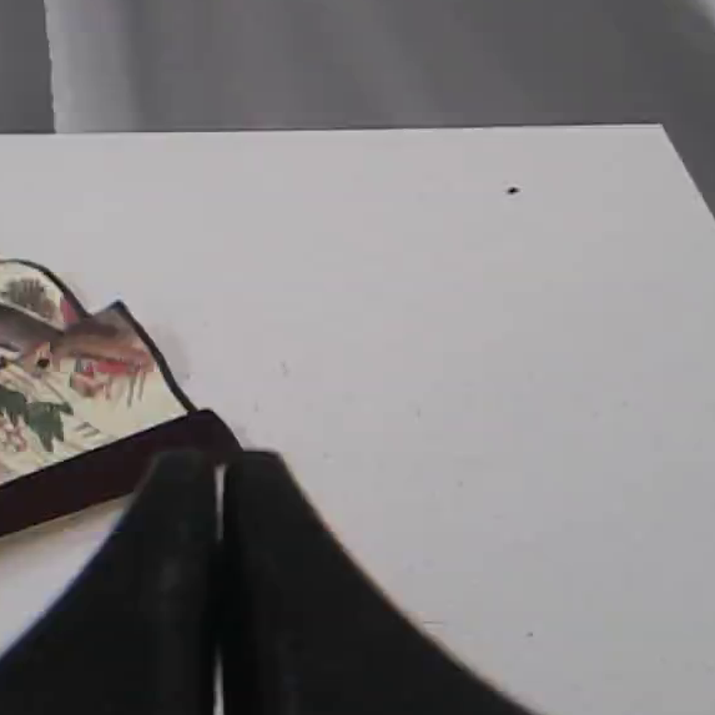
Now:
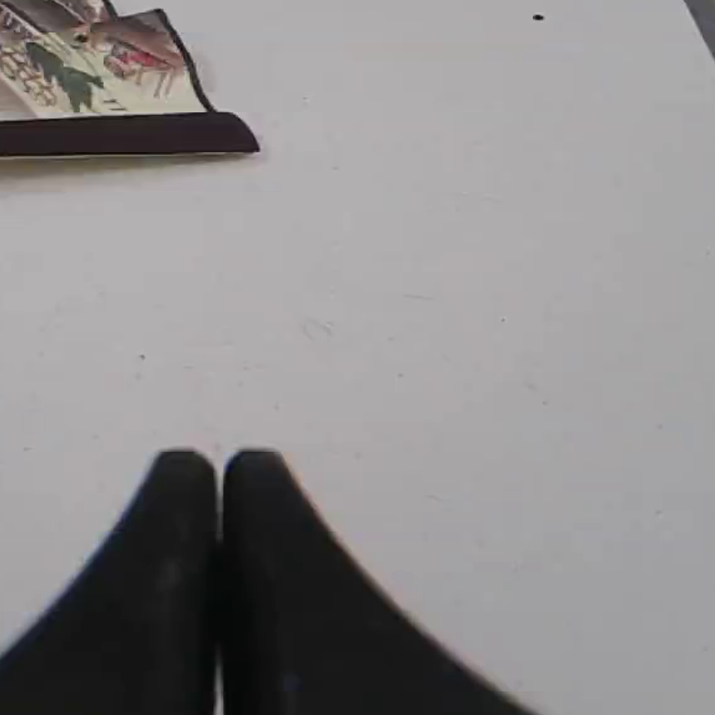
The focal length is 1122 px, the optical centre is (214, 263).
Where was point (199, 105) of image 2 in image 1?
[176, 404]
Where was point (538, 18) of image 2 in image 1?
[512, 191]
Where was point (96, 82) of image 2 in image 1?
[64, 409]
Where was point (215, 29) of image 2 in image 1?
[181, 292]
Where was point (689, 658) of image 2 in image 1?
out of view
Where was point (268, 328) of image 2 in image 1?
hidden
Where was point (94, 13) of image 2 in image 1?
[54, 309]
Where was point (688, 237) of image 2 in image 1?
[713, 461]
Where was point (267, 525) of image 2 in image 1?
on the gripper
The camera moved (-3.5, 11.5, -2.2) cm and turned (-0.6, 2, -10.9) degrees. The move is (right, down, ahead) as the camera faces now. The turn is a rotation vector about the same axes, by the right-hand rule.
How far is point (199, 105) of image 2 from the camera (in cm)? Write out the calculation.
Same point in image 1: (176, 404)
Lens distortion: small
Without the rotation = (176, 404) rotated by (0.6, -2, 10.9) degrees = (112, 379)
Disparity in y = 379 − 105 = 274 px
Pixels from centre = 379 − 263 = 116 px
Depth = (focal length × move down − pixels from centre × move ahead) ÷ disparity = (1122 × 11.5 − 116 × (-2.2)) ÷ 274 = (12903 − (-255.2)) ÷ 274 = 13158.2 ÷ 274 = 48.0 cm
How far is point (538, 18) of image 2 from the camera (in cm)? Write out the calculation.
Same point in image 1: (512, 191)
Lens distortion: small
Without the rotation = (512, 191) rotated by (0.6, -2, 10.9) degrees = (480, 233)
Disparity in y = 233 − 18 = 215 px
Pixels from centre = 233 − 263 = -30 px
Depth = (focal length × move down − pixels from centre × move ahead) ÷ disparity = (1122 × 11.5 − (-30) × (-2.2)) ÷ 215 = (12903 − 66) ÷ 215 = 12837 ÷ 215 = 59.7 cm
